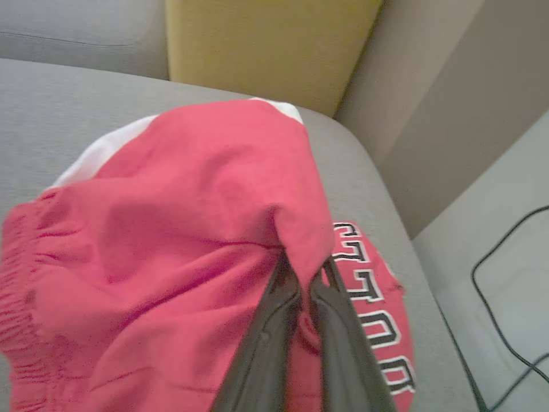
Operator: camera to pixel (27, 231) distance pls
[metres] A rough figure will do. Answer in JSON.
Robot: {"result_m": 0.13}
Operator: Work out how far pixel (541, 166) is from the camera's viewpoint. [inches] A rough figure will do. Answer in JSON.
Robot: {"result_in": 16}
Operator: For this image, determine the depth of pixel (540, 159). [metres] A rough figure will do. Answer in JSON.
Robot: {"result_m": 0.42}
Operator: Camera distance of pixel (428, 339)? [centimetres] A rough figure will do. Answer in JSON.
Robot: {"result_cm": 23}
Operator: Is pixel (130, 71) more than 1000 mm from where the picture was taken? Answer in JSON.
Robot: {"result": false}
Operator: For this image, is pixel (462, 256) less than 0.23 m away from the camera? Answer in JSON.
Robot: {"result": false}
